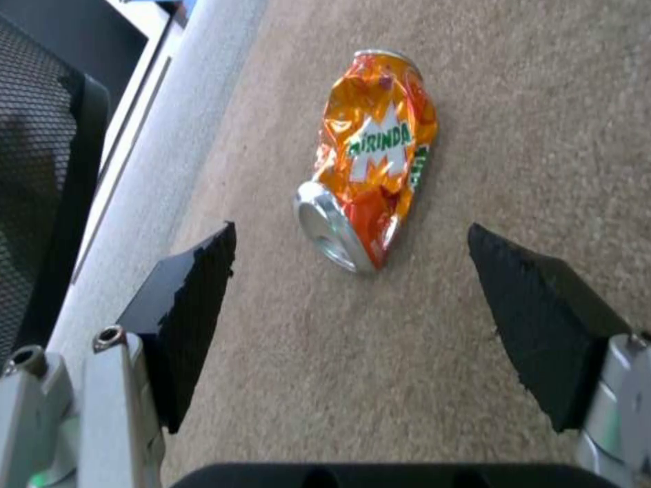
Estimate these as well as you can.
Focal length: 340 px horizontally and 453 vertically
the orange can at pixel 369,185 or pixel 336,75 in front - the orange can at pixel 369,185
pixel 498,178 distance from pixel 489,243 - 0.07 m
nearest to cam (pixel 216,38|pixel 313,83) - pixel 313,83
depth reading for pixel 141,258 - 0.86 m
